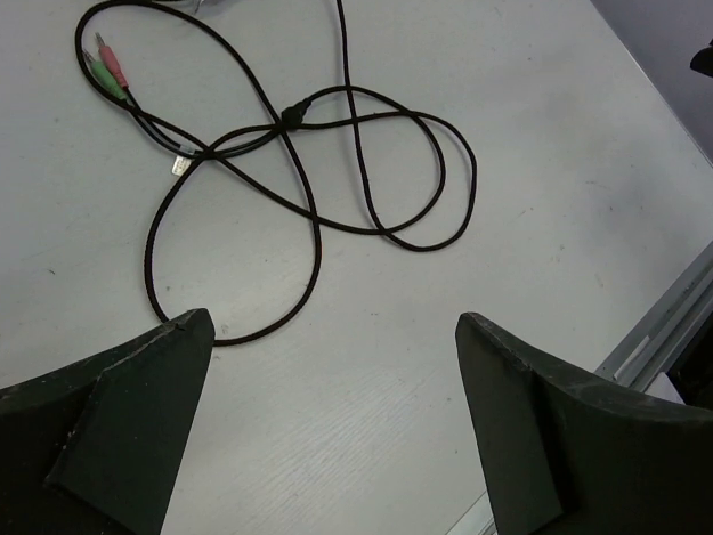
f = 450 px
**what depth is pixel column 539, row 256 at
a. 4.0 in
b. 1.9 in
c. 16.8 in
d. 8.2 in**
c.

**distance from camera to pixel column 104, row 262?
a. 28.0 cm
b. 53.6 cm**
a.

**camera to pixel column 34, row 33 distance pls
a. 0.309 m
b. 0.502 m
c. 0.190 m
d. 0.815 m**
a.

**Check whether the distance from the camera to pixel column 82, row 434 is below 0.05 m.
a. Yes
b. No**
b.

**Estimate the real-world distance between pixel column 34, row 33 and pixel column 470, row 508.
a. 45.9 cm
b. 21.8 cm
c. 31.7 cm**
a.

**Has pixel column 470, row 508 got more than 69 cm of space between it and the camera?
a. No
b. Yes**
a.

